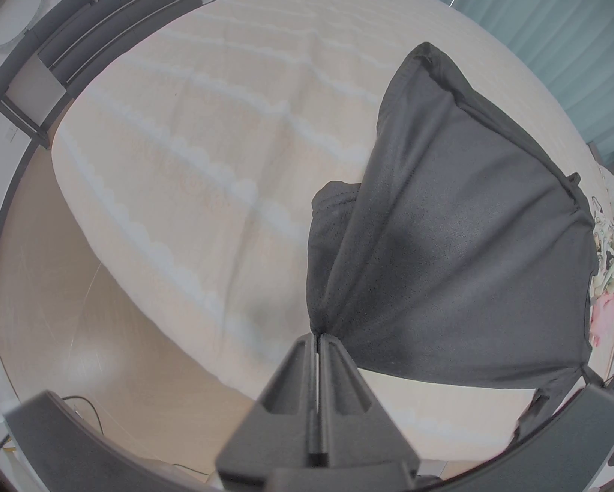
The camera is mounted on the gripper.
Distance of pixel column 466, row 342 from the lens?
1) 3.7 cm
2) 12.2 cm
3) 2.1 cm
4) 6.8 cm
2
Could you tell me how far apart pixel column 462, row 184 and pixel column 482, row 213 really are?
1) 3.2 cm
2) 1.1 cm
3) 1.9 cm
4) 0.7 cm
1
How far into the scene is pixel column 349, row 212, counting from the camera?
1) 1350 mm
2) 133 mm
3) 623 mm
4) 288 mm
2
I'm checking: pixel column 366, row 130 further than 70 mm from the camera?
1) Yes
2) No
1
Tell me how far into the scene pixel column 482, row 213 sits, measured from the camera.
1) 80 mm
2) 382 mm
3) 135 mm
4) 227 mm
3
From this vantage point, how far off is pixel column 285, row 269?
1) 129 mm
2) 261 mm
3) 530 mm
1
